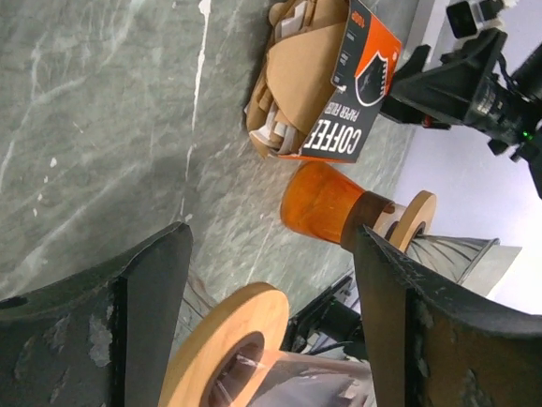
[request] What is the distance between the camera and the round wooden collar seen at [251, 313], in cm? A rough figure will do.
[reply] 24
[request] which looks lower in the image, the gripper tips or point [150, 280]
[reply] point [150, 280]
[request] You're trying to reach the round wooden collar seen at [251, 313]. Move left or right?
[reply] left
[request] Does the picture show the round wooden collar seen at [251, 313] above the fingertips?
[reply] no
